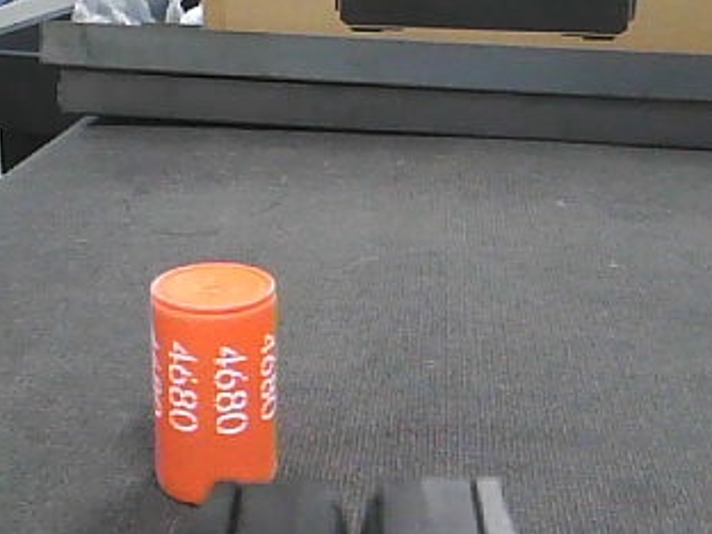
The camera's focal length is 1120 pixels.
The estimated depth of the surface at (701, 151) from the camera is 898 millimeters.
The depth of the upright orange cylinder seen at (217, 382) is 396 millimeters.
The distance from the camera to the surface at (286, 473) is 434 millimeters.
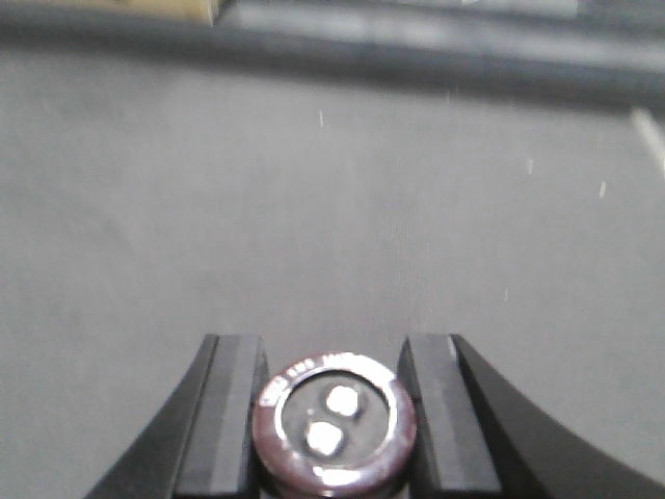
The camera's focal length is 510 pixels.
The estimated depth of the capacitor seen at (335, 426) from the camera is 87 millimeters.
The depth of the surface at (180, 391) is 91 millimeters.
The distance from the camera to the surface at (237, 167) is 692 millimeters.
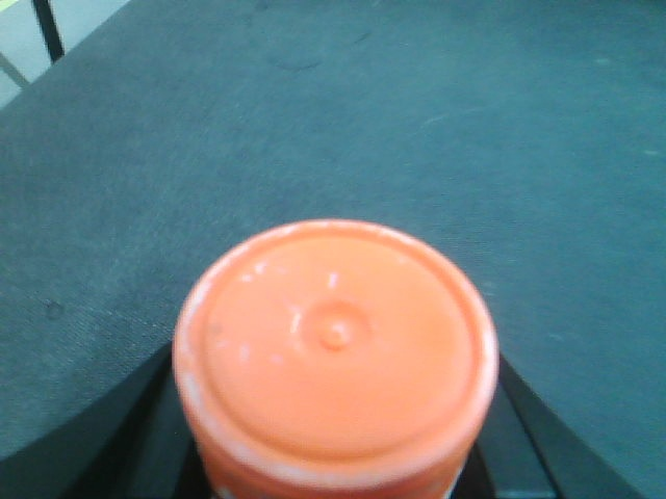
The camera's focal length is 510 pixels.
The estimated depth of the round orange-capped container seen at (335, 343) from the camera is 77 millimeters.
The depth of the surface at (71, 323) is 265 millimeters.
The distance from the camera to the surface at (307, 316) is 80 millimeters.
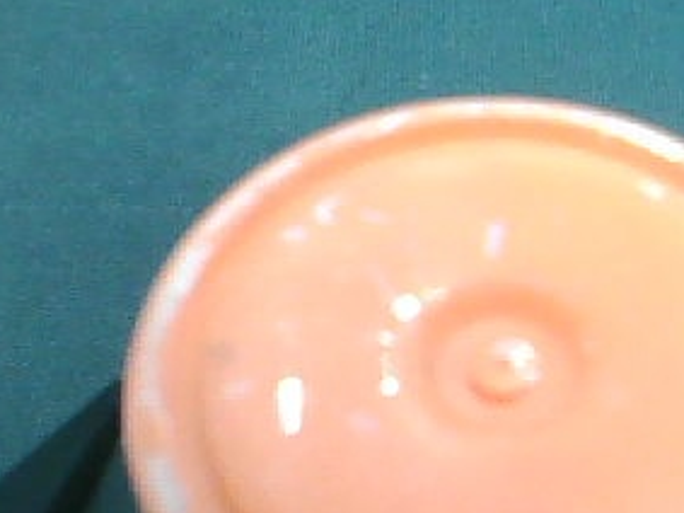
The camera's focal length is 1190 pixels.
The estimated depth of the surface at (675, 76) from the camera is 500 millimeters.
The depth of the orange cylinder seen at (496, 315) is 85 millimeters.
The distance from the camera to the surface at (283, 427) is 81 millimeters.
